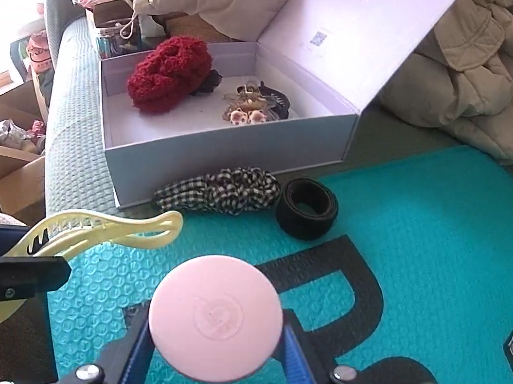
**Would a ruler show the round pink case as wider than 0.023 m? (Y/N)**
Y.

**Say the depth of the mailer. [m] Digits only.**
0.216

